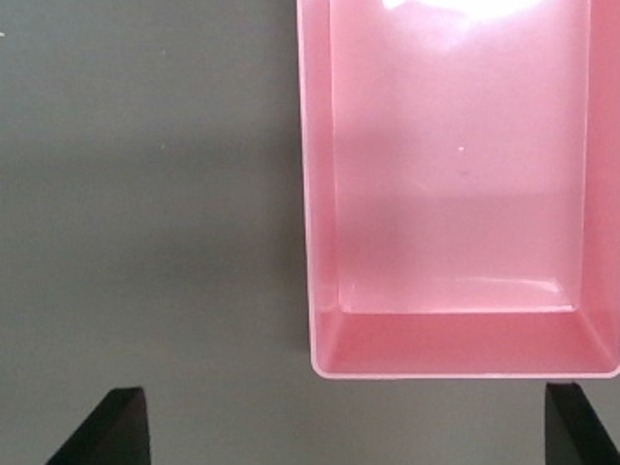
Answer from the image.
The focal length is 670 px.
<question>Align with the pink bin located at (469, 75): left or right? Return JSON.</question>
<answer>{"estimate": "right"}</answer>
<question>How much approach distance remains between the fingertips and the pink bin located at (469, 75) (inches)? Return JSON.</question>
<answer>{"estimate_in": 16}</answer>
